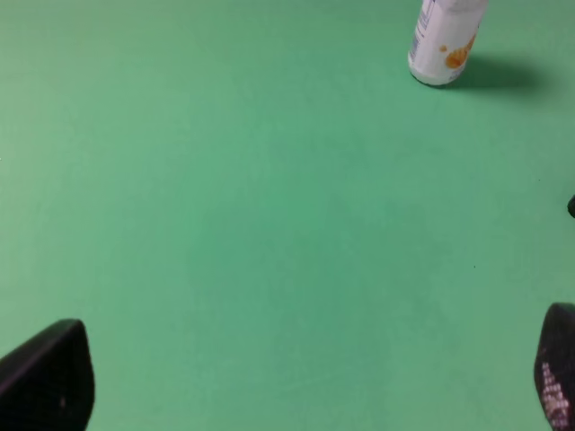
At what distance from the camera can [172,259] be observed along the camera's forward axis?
365 mm

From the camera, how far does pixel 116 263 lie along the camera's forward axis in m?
0.360

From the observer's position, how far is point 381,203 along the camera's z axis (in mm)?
401

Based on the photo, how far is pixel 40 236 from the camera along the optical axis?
1.215 feet

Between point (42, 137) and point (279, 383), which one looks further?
point (42, 137)

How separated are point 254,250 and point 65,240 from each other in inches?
5.01

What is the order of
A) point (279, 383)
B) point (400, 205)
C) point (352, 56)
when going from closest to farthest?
point (279, 383) < point (400, 205) < point (352, 56)

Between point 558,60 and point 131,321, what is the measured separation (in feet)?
1.428

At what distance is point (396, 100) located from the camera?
466 millimetres

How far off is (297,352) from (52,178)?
0.222 m

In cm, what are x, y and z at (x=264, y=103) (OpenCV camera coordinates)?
(-2.3, -9.7, 45.7)

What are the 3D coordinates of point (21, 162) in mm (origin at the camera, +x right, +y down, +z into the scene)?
(-201, -41, 408)

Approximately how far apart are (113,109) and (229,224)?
15.0 cm

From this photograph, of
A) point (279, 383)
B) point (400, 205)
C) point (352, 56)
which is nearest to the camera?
point (279, 383)

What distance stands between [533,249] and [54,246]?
32.7 cm

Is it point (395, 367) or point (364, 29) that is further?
point (364, 29)

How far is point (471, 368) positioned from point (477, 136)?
7.84 inches

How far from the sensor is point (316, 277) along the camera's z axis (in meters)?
0.360

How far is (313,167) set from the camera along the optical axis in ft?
1.371

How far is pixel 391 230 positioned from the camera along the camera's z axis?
38.6 centimetres

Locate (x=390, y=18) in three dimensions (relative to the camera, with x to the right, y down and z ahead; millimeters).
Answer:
(95, -195, 533)

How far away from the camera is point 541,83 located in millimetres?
486

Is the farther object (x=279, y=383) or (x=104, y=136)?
(x=104, y=136)
